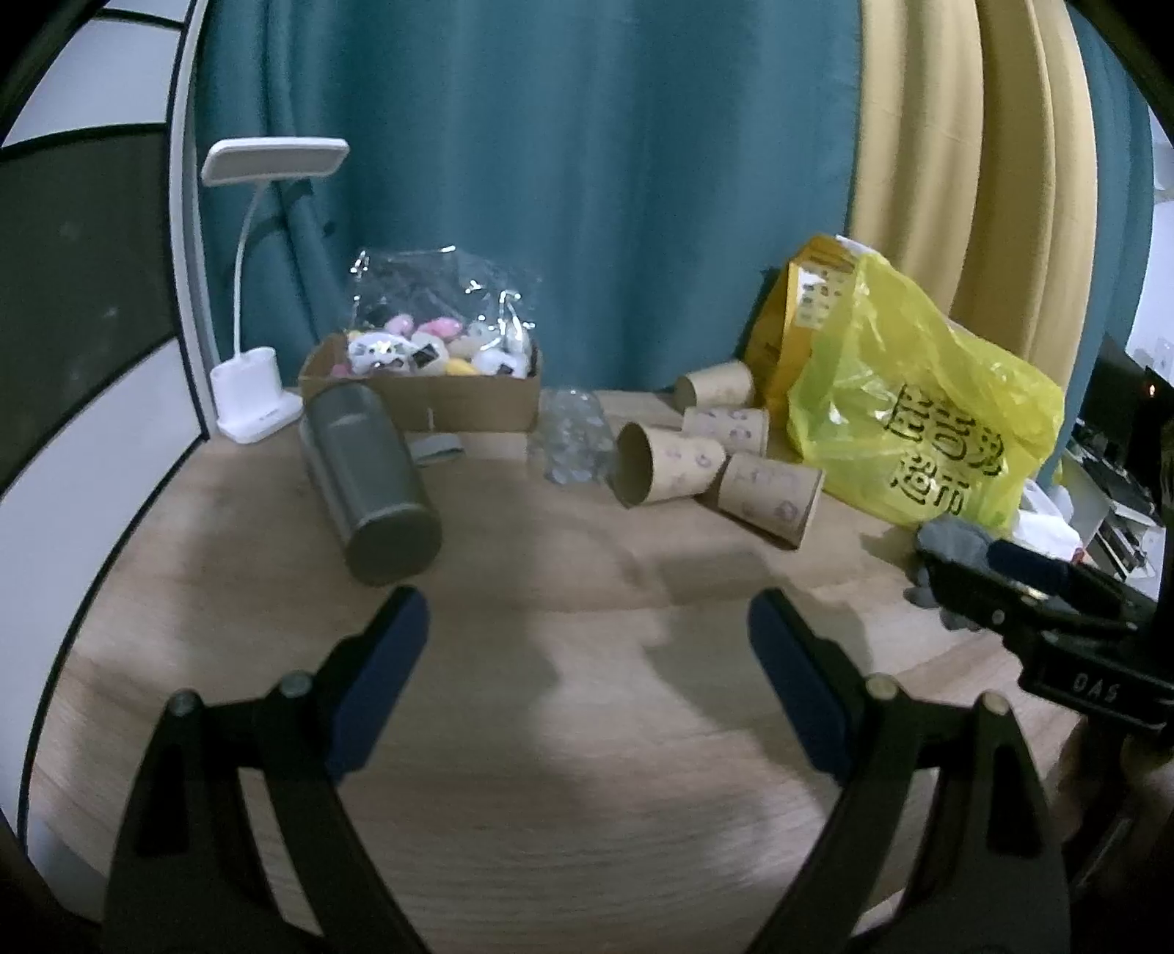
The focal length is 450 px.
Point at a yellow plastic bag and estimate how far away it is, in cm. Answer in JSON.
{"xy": [919, 419], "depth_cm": 37.8}
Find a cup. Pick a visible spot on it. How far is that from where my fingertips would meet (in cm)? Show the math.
Where the fingertips would meet: pixel (583, 595), depth ~ 13.1 cm
Cup: pixel (658, 465), depth ~ 34.6 cm
Forward = object depth - fingertip depth = 34.6 - 13.1 = 21.5 cm
Right of the fingertips ~ 5.7 cm
Down from the fingertips ~ -4.4 cm
Total distance = sqrt(forward**2 + right**2 + down**2) = sqrt(21.5**2 + 5.7**2 + (-4.4)**2) = 22.7 cm
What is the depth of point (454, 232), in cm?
42.7
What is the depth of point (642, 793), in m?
0.189
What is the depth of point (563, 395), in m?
0.419
